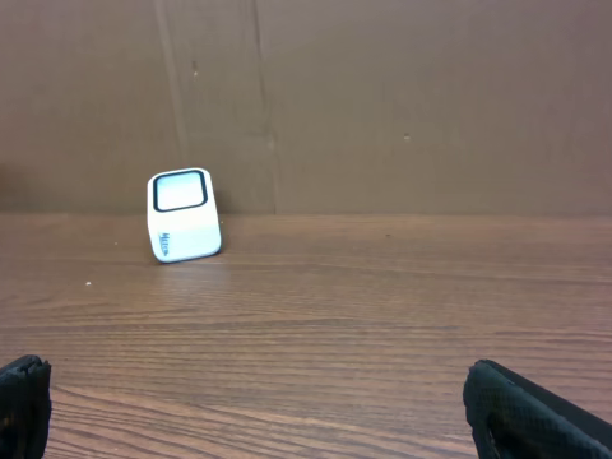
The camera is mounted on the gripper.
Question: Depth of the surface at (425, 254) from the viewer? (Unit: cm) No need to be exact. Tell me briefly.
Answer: It's 51 cm away.

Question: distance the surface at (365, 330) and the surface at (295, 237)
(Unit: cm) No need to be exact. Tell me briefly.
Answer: Somewhere around 21 cm.

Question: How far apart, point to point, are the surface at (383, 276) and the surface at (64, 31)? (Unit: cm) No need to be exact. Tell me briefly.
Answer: 58 cm or so.

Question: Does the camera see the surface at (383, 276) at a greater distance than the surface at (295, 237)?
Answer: No.

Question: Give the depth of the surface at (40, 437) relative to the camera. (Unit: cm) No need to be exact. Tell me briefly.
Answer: It's roughly 9 cm from the lens.

